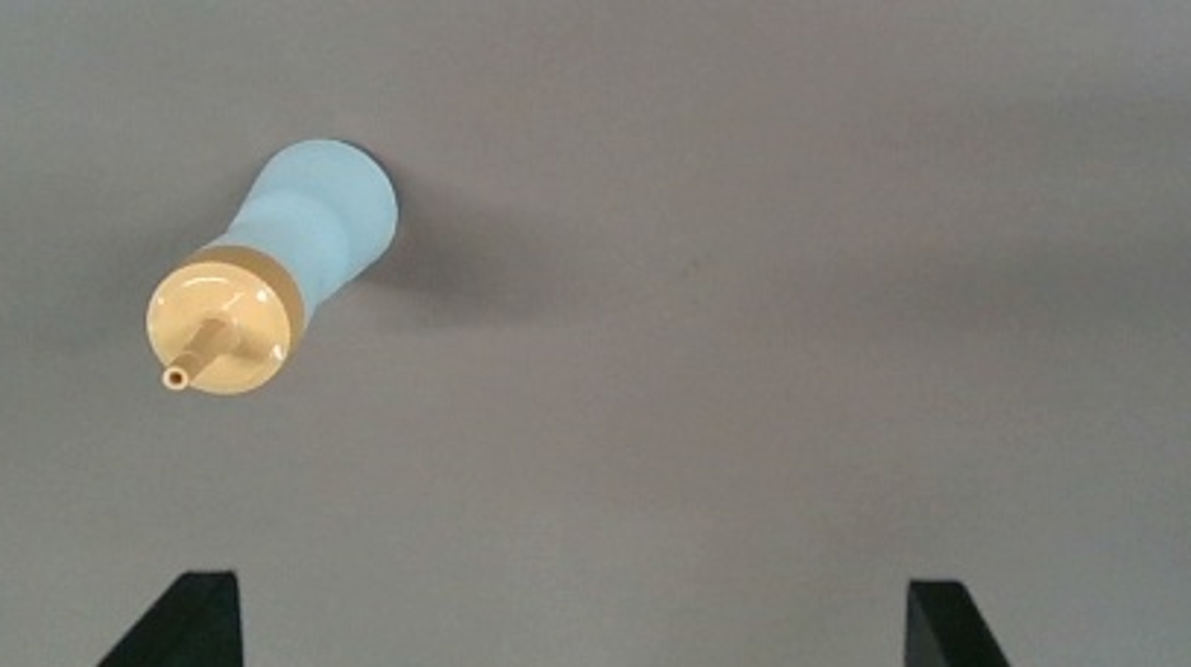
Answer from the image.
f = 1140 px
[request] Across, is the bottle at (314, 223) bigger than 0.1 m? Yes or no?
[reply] No.
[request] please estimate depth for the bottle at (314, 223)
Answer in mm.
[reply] 478 mm.
